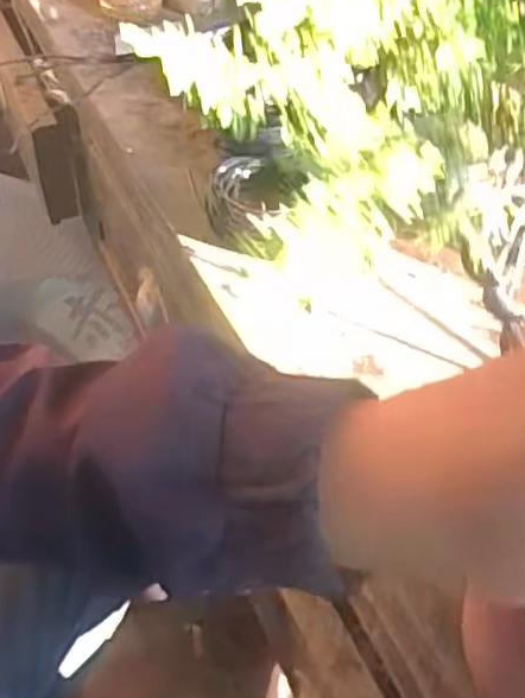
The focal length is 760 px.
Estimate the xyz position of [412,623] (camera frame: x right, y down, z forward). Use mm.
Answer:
(70, 126, 367)

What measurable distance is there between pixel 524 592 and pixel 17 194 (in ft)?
2.60

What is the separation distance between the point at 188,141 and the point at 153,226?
7.2 centimetres

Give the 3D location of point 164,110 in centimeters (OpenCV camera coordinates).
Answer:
(-7.9, -19.2, 59.7)

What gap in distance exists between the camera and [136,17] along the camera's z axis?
2.142 ft

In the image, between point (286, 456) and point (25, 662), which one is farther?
point (25, 662)

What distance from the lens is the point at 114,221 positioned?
2.329ft

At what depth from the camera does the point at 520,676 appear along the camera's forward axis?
0.970 feet

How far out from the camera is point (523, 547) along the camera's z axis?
0.21 metres

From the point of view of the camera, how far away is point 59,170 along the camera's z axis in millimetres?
728

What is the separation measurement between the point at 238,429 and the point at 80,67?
0.49m

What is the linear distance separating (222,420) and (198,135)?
390mm

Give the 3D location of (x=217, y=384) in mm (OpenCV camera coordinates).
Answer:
(-15, 11, 254)

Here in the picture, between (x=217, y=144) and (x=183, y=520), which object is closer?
(x=183, y=520)

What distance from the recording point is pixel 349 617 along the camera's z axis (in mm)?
443

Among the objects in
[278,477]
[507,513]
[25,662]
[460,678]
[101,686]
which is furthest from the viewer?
[101,686]

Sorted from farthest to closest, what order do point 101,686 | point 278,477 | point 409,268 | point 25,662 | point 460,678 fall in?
point 101,686, point 25,662, point 409,268, point 460,678, point 278,477

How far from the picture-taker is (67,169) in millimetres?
725

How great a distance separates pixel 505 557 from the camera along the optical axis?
21.5cm

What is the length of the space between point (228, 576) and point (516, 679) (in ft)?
0.42

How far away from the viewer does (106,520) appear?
0.849 ft

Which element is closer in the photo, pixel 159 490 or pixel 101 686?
pixel 159 490

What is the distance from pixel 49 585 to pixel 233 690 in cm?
37.8
